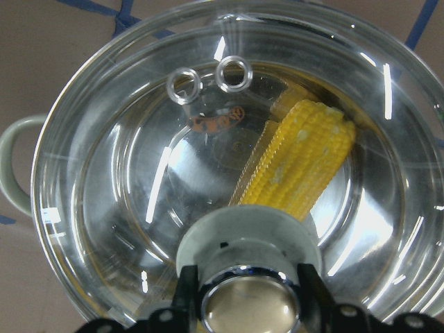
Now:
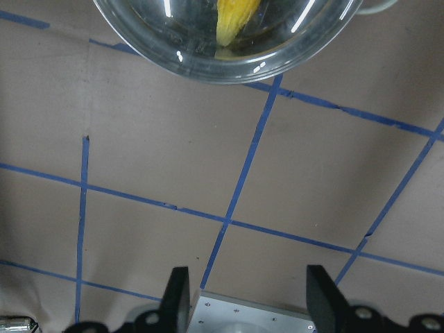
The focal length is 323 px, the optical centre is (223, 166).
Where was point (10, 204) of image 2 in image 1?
out of view
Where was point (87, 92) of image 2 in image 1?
[51, 292]
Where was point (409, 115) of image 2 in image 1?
out of view
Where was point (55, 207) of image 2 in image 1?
out of view
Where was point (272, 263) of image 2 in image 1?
out of view
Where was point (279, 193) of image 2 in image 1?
out of view
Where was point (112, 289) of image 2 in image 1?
out of view
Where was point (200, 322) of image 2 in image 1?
out of view
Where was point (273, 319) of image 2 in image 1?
out of view
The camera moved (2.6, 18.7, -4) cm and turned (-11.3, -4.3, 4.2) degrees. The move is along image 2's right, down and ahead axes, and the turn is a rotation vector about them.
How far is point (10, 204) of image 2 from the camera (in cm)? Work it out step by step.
Match in image 1: out of view, so can't triangulate
Depth by eye ≈ 56.4 cm
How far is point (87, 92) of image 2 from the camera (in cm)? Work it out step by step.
Match in image 1: (51, 292)
Lens distortion: small
Corrected for the turn = (51, 292) rotated by (11.3, 4.3, -4.2) degrees = (96, 230)
Parallax in y = 230 - 92 = 138 px
Pixels from centre = 230 - 166 = 64 px
Depth = (focal length · move down - pixels from centre · move ahead) / parallax = (323 · 18.7 - 64 · (-4)) / 138 = (6040.1 - (-256)) / 138 = 6296.1 / 138 = 45.6 cm
